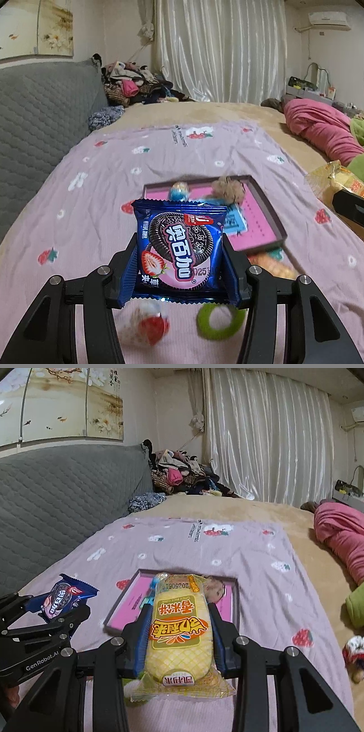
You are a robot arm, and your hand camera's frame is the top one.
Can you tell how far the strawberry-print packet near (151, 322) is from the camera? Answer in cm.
17.5
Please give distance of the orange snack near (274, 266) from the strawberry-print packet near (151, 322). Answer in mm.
227
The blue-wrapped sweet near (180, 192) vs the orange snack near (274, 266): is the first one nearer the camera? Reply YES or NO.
NO
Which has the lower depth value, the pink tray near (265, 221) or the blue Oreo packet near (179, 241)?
blue Oreo packet
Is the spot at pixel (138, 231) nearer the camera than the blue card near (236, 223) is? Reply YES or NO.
YES
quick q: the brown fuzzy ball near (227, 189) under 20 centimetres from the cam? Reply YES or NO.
NO
